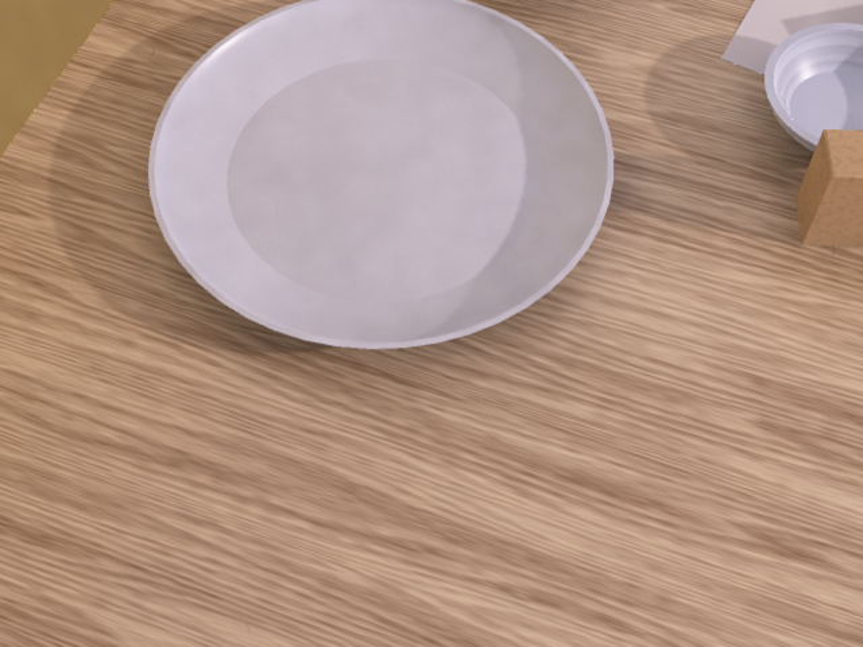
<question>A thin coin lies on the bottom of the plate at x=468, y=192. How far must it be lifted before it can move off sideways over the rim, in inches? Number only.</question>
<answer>0.6</answer>
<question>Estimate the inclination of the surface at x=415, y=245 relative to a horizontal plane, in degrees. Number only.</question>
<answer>0</answer>
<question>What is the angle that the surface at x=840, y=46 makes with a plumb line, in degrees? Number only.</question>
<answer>34</answer>
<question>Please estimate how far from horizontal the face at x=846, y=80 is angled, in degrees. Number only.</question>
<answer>0</answer>
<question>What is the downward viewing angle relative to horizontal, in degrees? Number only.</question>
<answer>58</answer>
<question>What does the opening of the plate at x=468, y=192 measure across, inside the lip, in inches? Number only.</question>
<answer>7.8</answer>
